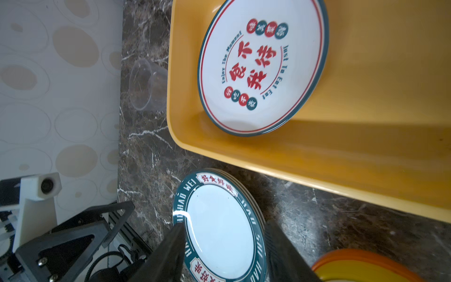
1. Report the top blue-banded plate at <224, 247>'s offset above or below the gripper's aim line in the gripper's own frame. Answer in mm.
Down by 199 mm.
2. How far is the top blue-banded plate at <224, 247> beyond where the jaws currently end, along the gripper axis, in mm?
109 mm.
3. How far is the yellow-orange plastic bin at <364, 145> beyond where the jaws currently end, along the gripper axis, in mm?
87 mm.
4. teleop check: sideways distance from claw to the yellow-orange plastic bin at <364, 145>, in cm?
Right by 15.2 cm.
